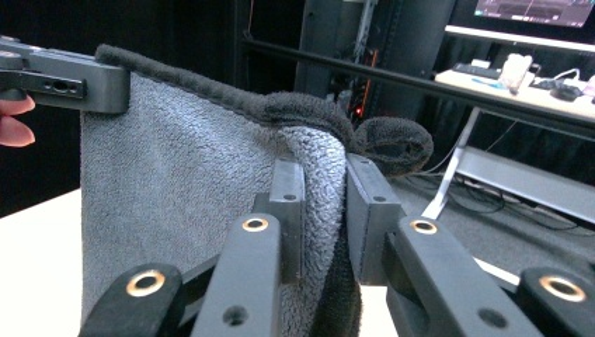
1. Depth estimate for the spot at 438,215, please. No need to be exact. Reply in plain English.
Estimated at 5 feet.
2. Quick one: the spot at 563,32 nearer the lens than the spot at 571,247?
yes
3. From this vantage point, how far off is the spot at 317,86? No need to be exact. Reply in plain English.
Maybe 5 feet.
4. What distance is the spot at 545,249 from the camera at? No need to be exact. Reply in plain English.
5 feet.
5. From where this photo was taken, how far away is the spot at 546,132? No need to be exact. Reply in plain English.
Its depth is about 5 feet.
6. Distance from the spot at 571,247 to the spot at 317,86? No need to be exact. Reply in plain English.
It's about 5 feet.
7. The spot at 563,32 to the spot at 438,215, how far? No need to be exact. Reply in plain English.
Somewhere around 3 feet.
